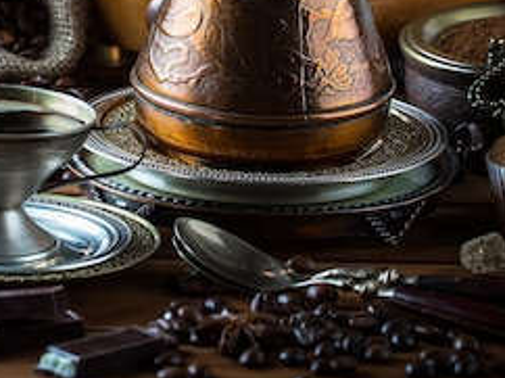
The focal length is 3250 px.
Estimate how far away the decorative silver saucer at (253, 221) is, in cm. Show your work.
Endpoints: (87, 194), (458, 167)
Physical size ≈ 13.0 cm
Apparent size = √((458 - 87)² + (194 - 167)²) = 372 px
Distance from the camera = focal length × physical size / apparent size = 3250 × 13.0 / 372 = 113.6 cm
